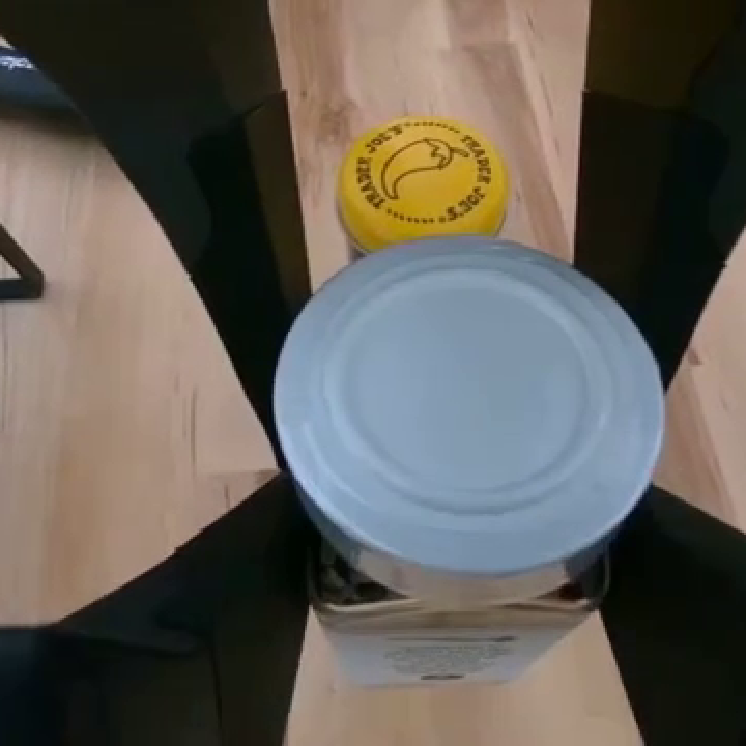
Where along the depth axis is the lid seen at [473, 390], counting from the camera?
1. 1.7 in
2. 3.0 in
2
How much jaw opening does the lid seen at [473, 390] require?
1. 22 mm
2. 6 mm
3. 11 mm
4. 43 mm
4
